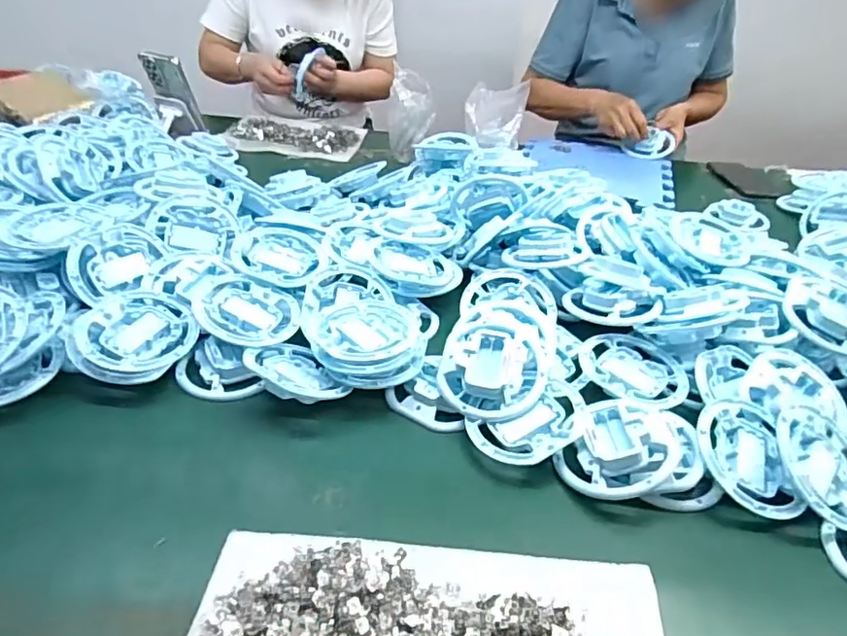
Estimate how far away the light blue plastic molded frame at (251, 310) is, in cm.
58.8
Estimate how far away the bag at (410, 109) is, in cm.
106.5
